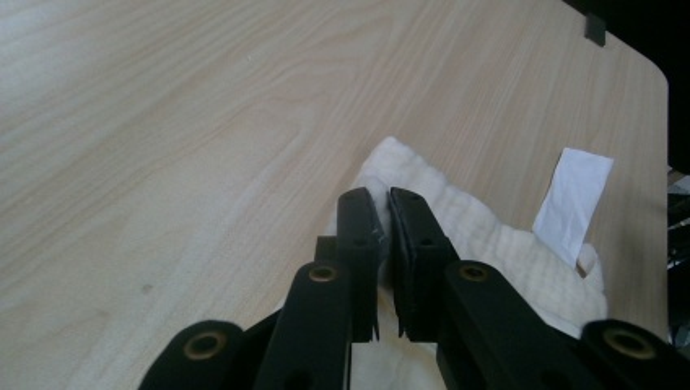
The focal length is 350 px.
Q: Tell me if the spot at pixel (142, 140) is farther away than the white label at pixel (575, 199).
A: No.
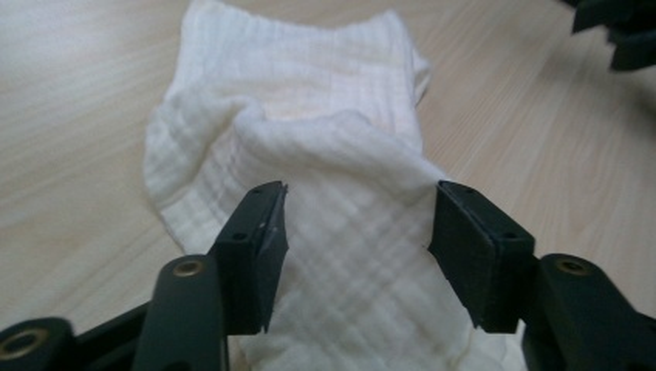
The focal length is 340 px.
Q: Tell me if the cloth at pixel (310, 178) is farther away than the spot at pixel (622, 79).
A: No.
